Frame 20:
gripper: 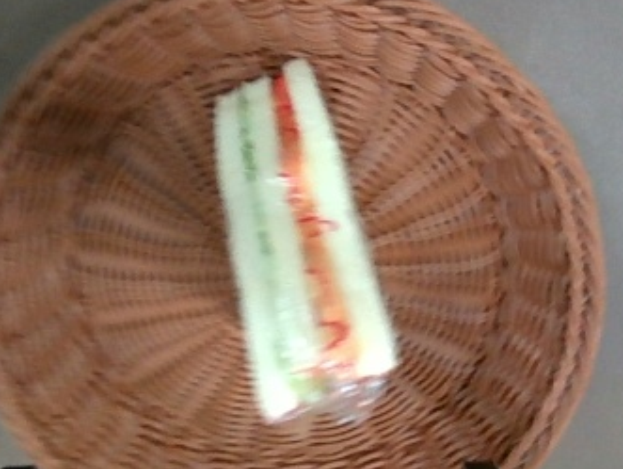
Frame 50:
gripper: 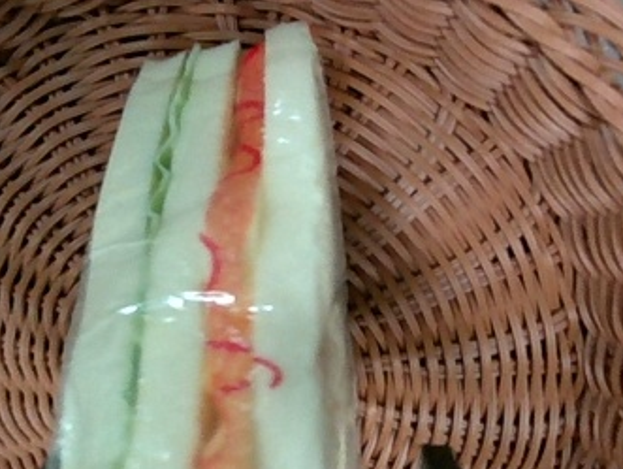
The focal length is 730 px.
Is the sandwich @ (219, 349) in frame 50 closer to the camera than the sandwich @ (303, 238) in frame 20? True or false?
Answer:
true
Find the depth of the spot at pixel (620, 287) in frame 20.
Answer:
37.7 centimetres
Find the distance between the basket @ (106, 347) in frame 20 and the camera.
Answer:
39.2 centimetres
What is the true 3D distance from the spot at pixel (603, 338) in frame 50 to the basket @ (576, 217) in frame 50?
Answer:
3.7 centimetres
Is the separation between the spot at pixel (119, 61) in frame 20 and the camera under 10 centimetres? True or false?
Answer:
false
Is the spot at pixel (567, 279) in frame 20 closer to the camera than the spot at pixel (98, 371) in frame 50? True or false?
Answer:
false
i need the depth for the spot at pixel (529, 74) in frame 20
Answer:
34.9 centimetres
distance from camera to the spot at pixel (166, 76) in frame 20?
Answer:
34.4 centimetres
